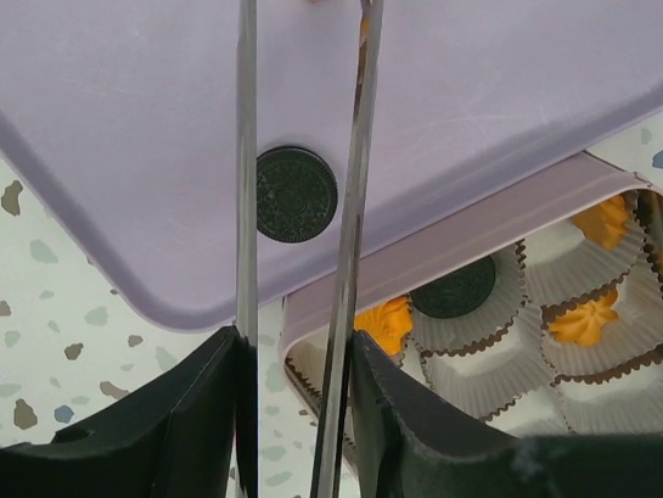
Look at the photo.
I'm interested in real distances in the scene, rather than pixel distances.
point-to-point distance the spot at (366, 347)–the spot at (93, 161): 18 cm
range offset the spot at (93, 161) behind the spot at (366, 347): 11 cm
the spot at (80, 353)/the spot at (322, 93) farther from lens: the spot at (80, 353)
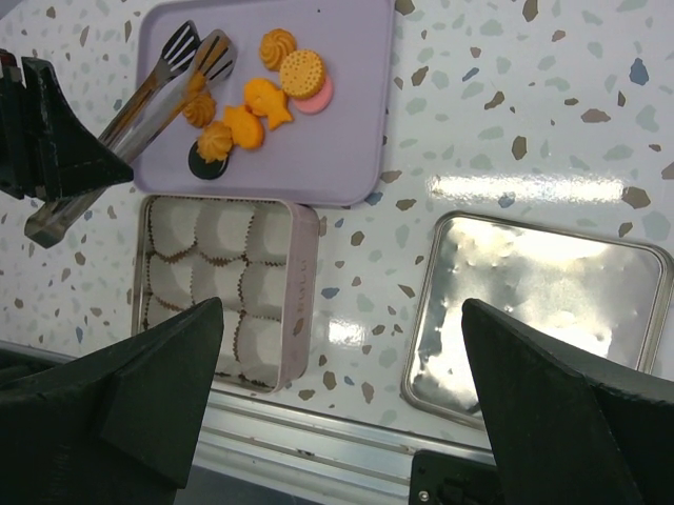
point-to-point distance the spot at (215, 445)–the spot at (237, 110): 37 cm
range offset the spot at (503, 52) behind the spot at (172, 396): 25 cm
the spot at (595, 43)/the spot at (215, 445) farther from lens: the spot at (215, 445)
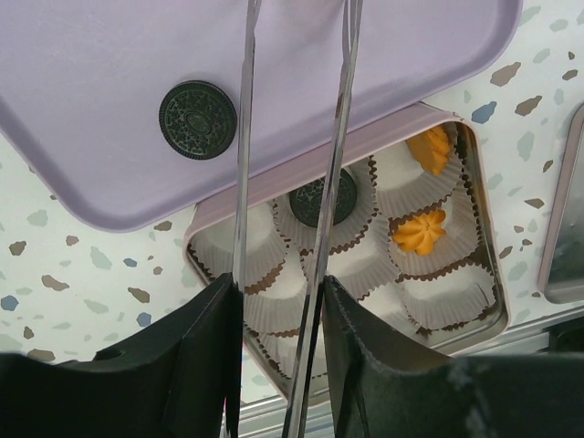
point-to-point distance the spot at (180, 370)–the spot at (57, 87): 21 cm
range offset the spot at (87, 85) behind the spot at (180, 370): 14 cm
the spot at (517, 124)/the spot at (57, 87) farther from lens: the spot at (517, 124)
